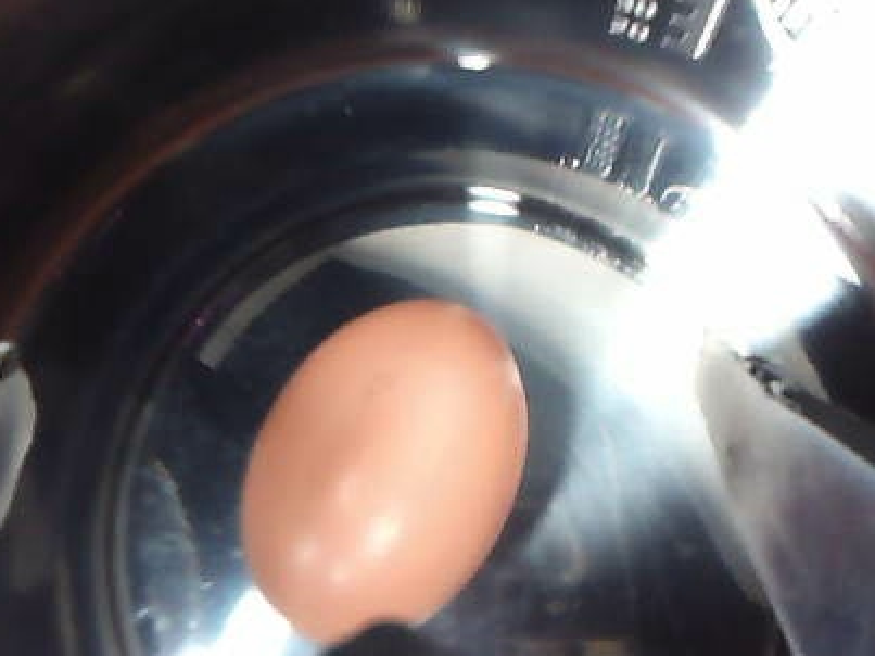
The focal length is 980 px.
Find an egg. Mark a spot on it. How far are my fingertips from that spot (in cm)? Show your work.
Where the fingertips would meet: at (372, 373), depth ≈ 13.4 cm
Egg: at (385, 463), depth ≈ 14.8 cm
Ahead = object depth - fingertip depth = 14.8 - 13.4 = 1.4 cm
Right of the fingertips ≈ 0.2 cm
Down from the fingertips ≈ 1.6 cm
Total distance = sqrt(ahead^2 + right^2 + down^2) = sqrt(1.4^2 + 0.2^2 + 1.6^2) = 2.1 cm
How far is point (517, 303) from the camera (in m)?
0.220
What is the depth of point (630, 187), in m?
0.206
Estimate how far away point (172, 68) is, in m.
0.183
